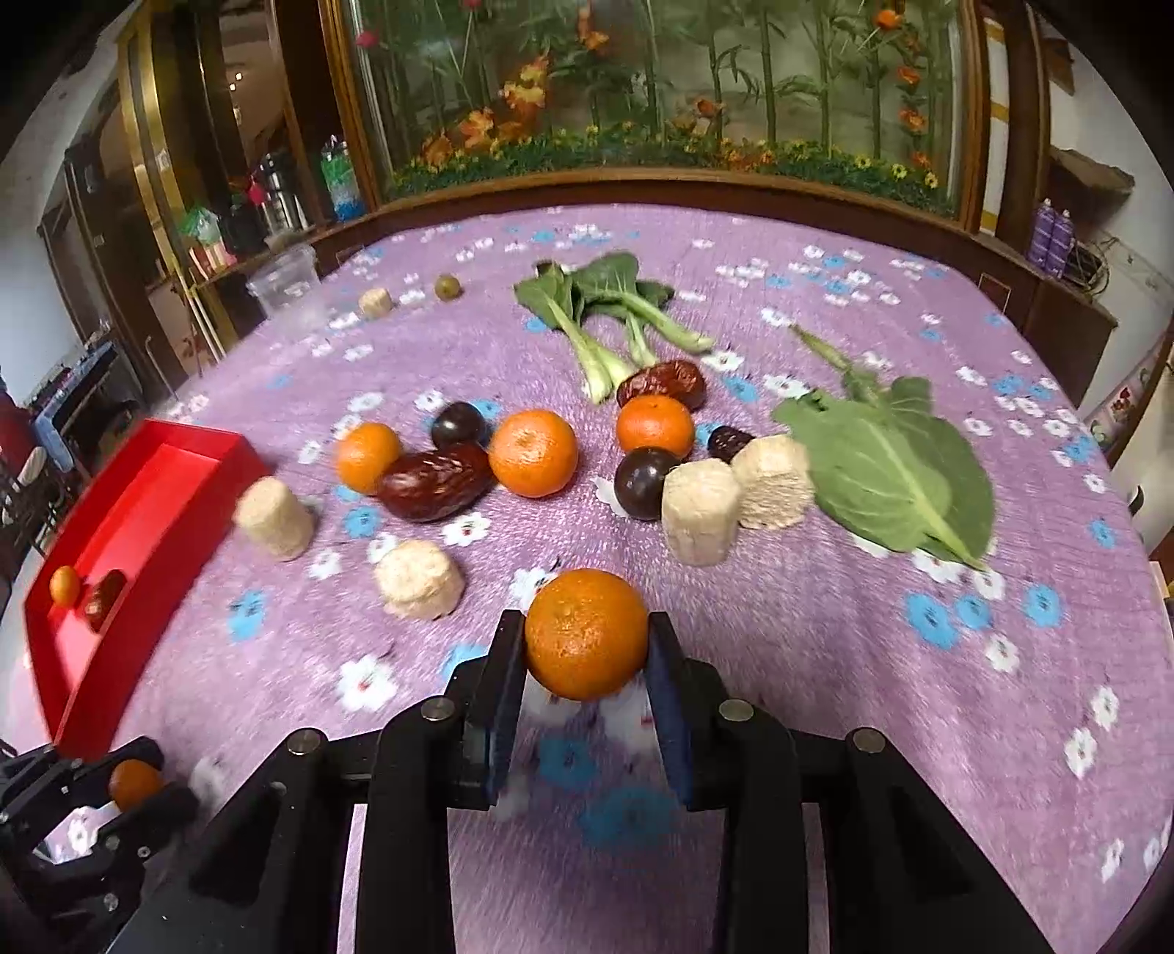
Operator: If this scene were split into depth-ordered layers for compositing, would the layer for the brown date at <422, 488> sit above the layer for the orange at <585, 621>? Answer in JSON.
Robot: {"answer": "no"}
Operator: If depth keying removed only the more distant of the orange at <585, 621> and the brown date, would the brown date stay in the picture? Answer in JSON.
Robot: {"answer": "no"}
